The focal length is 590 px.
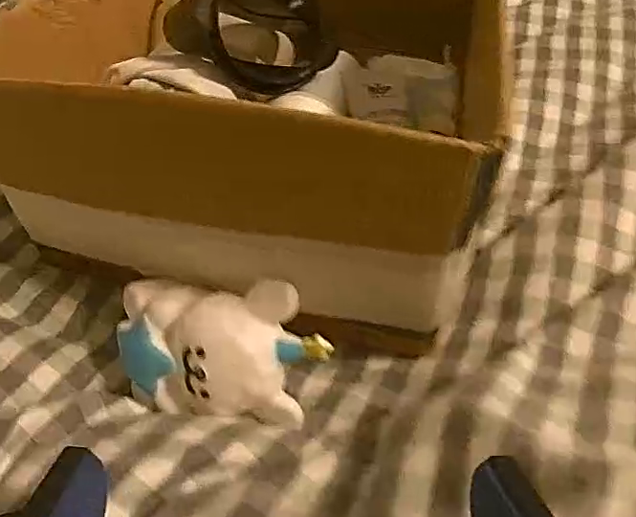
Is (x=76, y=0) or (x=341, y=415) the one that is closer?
(x=341, y=415)

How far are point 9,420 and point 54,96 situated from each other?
10.5 centimetres

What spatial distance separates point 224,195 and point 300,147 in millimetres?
32

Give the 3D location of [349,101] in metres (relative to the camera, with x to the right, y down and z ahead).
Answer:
(0.015, -0.074, 0.271)

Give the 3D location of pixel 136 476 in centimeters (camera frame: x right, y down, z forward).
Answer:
(-5.2, 6.2, 15.6)

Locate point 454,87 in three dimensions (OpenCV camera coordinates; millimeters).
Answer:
(71, -88, 291)

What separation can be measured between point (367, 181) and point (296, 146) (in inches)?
0.81

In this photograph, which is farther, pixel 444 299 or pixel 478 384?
pixel 444 299

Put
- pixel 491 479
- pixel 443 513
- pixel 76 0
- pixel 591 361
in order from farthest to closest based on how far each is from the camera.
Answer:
1. pixel 76 0
2. pixel 591 361
3. pixel 443 513
4. pixel 491 479

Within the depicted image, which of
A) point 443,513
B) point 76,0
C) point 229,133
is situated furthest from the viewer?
point 76,0

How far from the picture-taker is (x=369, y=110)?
26.7 centimetres

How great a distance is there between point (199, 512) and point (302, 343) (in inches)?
2.61

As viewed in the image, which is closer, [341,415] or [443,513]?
[443,513]

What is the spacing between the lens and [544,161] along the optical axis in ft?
0.924

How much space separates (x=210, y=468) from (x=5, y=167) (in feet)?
0.423

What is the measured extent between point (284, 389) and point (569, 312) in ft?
0.362

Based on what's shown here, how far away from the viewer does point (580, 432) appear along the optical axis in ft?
0.488

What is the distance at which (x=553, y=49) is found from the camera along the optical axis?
0.325 m

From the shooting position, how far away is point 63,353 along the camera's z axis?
0.214 m

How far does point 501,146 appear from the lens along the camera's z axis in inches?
5.56

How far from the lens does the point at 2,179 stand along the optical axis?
199 millimetres

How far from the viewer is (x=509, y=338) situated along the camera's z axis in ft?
0.697

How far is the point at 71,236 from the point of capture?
21.7 cm
